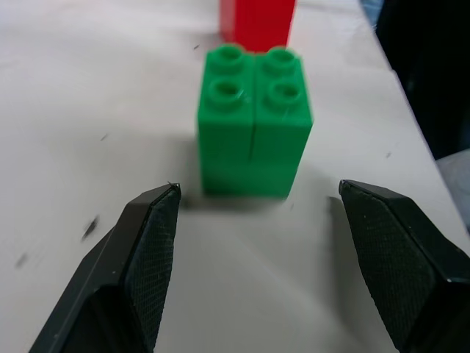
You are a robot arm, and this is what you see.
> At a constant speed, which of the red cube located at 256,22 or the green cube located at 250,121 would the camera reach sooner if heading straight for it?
the green cube
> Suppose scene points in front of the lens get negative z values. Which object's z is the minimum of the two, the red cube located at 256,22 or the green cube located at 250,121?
the red cube
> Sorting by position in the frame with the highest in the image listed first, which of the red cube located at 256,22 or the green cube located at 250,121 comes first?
the red cube
